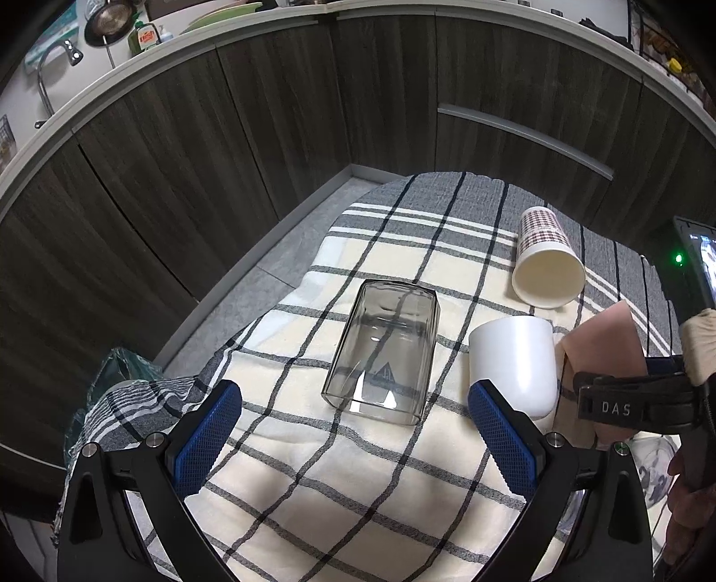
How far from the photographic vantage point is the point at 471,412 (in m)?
0.103

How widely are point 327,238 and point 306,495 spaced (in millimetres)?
256

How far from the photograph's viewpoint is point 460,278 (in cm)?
25.5

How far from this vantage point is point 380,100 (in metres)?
0.766

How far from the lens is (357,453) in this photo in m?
0.180

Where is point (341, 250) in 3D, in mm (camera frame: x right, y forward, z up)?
(-15, 291, 57)

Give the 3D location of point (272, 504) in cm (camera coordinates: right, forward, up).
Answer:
(-6.3, 16.3, -15.4)

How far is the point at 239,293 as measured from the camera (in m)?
0.906

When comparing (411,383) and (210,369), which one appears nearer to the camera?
(411,383)

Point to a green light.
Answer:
[679, 259]

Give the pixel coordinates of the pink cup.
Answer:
(599, 340)

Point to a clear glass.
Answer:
[382,353]

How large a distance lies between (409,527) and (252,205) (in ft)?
2.878

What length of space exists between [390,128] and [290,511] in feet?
3.480

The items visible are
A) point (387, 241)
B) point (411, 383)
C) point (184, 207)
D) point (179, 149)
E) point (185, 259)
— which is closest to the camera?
point (411, 383)

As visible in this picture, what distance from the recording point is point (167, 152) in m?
0.467

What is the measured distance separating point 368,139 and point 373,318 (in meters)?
0.965

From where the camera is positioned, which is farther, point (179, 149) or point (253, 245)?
point (253, 245)

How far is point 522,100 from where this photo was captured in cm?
49.7

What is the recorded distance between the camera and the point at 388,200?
1.078 feet
